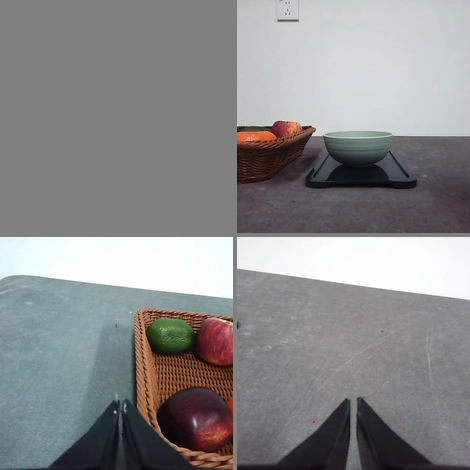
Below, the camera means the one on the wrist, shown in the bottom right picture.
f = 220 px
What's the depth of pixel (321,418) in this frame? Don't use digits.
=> twenty-six centimetres
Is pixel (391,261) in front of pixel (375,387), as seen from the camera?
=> no
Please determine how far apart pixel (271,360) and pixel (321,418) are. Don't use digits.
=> thirteen centimetres
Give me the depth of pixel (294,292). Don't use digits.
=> fifty-eight centimetres
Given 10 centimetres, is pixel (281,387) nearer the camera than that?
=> no
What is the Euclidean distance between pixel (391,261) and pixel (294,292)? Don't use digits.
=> thirty centimetres
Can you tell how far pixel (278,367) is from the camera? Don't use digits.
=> thirty-two centimetres
